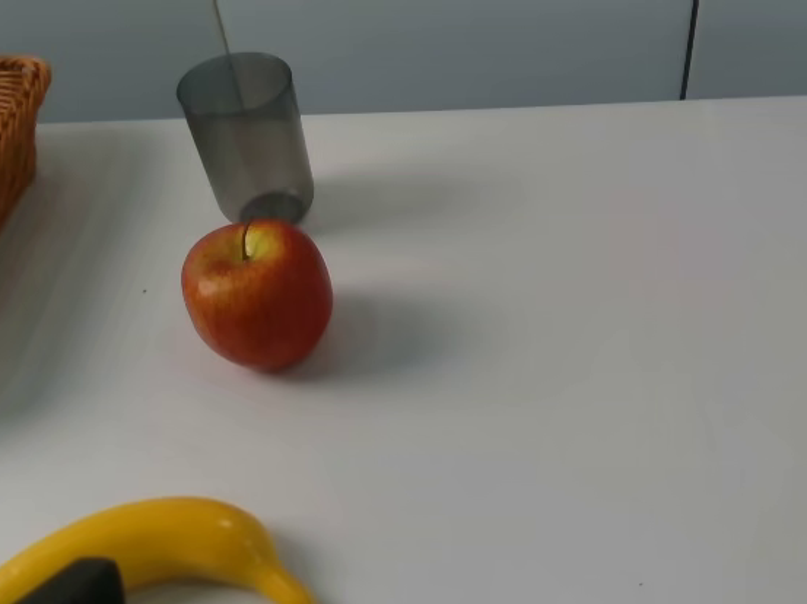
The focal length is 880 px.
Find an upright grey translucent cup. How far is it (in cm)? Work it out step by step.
Position in the image: (244, 133)
Opposite edges: (199, 151), (302, 130)
Size in pixels = √((302 - 199)² + (151 - 130)²) = 105 px
Physical size ≈ 6.4 cm
Distance = focal length × physical size / size in pixels = 880 × 6.4 / 105 = 53.6 cm
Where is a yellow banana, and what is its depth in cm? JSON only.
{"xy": [151, 547], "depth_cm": 38.1}
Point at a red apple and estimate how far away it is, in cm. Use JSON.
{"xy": [256, 293], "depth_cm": 44.5}
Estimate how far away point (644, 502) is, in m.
0.419
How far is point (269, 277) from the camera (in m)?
0.447
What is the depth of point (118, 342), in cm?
52.1
